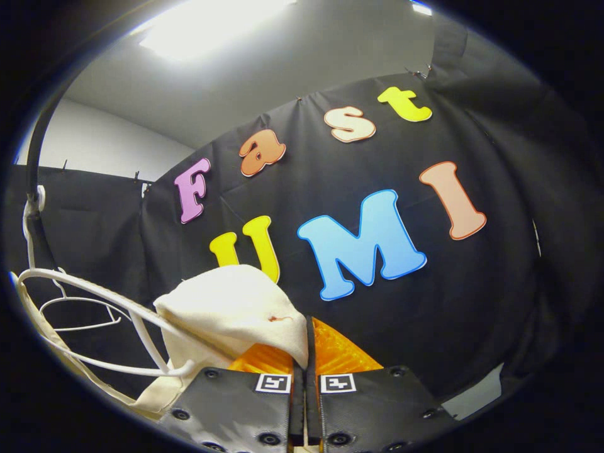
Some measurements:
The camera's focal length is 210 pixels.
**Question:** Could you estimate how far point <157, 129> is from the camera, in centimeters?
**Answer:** 169.3 centimeters, roughly.

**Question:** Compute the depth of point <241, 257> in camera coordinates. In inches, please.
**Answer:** Estimated at 28.0 inches.

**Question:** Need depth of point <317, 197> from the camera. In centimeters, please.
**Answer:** About 66.2 centimeters from the camera.

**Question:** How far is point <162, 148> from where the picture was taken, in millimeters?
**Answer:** I'd estimate 1871 millimeters.

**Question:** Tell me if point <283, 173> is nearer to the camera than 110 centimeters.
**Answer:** Yep

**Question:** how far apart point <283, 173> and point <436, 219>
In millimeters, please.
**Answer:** Looks like 562 millimeters.

